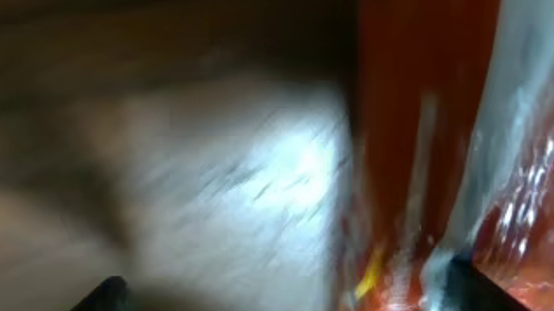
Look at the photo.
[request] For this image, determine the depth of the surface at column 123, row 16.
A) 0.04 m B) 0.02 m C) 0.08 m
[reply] C)
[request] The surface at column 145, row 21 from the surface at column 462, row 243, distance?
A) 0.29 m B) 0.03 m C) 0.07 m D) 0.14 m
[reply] C)
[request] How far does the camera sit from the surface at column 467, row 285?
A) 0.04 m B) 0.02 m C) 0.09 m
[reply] C)
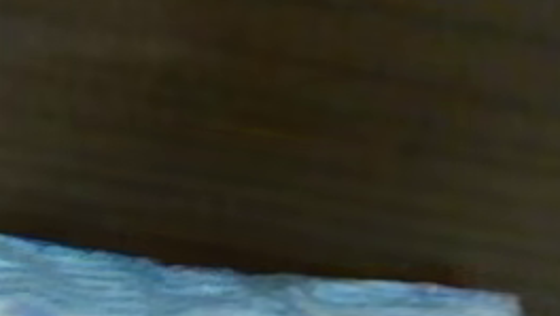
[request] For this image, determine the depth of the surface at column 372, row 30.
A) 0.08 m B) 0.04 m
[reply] A)
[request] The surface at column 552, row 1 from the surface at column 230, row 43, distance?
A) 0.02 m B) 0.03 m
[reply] B)
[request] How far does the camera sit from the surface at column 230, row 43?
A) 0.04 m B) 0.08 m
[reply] B)
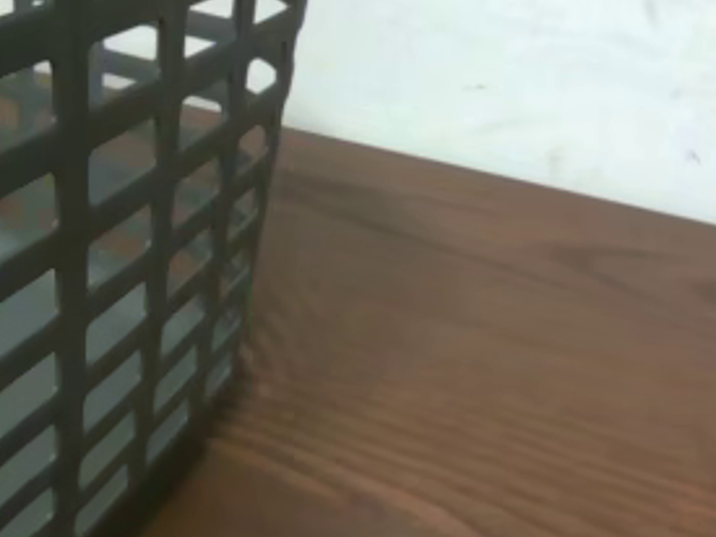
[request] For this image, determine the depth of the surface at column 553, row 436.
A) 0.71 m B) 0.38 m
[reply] B)
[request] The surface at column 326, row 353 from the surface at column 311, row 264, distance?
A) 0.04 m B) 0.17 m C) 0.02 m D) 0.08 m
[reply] D)
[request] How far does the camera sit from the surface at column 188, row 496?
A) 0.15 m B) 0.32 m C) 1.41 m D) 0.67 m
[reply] B)
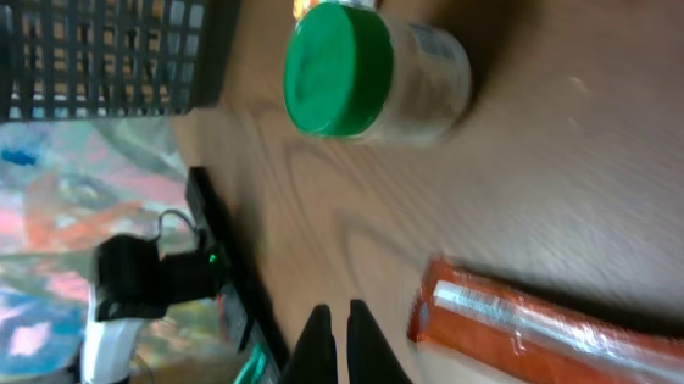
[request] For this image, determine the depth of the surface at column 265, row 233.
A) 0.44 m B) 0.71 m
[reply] A)
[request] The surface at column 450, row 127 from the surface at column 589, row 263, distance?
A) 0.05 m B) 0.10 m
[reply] B)
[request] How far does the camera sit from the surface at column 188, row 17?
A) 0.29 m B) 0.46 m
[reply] B)
